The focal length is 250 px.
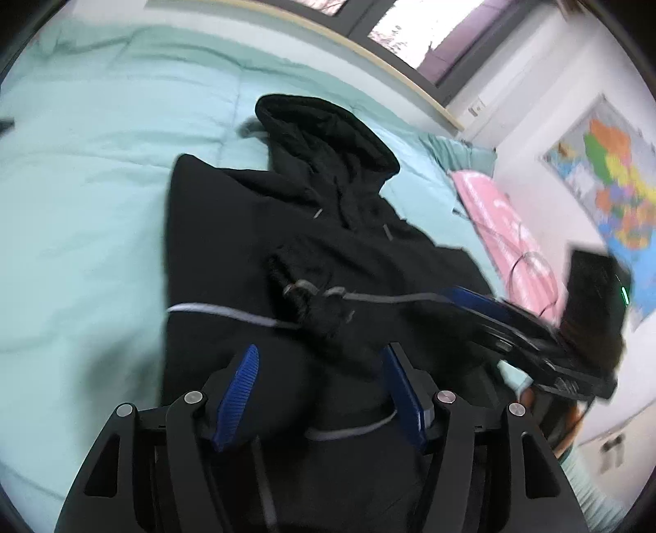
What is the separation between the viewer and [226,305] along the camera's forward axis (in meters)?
0.162

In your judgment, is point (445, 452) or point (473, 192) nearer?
point (445, 452)

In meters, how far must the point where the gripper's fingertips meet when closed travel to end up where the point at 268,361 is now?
0.048

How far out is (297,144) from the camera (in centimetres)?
33.0

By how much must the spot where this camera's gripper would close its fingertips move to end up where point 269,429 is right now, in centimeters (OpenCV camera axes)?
(-3.3, 5.6, 0.1)

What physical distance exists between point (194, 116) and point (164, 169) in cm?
14.3

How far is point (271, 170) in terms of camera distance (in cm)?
31.8

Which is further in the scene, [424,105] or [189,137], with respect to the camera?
[424,105]

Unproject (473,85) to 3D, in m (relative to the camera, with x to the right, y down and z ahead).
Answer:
(0.732, -0.952, 0.807)

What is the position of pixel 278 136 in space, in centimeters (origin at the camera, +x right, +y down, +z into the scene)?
(-6.9, -21.2, 33.3)

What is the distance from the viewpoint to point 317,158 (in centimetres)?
34.0

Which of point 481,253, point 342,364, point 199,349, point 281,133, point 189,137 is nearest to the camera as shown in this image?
point 199,349

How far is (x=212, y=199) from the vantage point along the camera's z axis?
0.637ft

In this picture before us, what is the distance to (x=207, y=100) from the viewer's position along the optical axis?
1.071 ft

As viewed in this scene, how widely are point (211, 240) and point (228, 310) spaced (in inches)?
2.22

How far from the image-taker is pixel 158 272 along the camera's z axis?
0.169 metres

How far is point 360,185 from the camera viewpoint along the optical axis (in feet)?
1.227

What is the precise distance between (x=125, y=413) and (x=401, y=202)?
1.871ft

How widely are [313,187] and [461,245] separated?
1.609 feet

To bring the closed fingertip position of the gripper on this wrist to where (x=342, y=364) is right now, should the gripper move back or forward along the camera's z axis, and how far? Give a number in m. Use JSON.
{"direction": "forward", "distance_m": 0.043}

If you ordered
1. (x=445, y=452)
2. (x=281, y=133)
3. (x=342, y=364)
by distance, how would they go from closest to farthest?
(x=445, y=452) → (x=342, y=364) → (x=281, y=133)

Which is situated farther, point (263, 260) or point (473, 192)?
point (473, 192)

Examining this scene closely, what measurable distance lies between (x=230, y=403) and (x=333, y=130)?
0.405 meters

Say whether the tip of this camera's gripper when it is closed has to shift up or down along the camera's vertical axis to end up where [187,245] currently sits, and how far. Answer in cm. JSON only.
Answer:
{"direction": "up", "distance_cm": 5.9}

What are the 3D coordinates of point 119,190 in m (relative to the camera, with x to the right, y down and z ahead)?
(-0.199, -0.086, 0.176)

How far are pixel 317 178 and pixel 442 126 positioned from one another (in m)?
1.036

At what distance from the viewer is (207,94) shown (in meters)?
0.338
